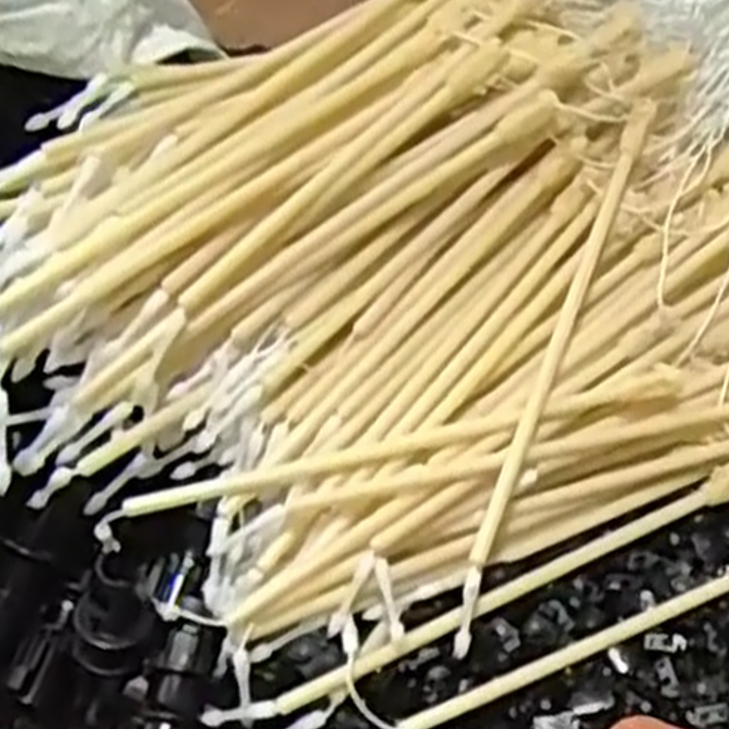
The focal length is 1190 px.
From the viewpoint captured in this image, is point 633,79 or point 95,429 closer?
point 95,429

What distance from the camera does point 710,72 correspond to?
498mm

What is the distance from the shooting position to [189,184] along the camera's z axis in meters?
0.423

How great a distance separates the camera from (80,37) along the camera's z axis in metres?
0.485

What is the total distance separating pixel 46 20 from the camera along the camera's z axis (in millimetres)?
474

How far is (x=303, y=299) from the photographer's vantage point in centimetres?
42.9

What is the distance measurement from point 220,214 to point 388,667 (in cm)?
16.6

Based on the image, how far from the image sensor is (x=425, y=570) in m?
0.418

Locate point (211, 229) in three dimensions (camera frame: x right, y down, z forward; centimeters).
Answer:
(-5.2, -4.6, 41.8)

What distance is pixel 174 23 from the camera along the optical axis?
0.529 m

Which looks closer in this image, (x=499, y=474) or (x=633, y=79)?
(x=499, y=474)

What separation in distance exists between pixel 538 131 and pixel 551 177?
0.073ft

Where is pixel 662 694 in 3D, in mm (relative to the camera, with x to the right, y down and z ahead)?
(106, 118, 414)

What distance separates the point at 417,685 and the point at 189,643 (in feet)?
0.258

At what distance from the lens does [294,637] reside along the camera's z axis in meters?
0.407

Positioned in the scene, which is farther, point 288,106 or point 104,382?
point 288,106

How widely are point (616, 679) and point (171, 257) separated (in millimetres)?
214

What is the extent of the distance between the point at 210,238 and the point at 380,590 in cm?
13.4

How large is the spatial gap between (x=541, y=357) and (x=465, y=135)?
0.286ft

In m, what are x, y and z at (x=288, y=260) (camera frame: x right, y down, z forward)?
(-0.026, -0.037, 0.427)

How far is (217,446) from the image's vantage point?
0.426 meters
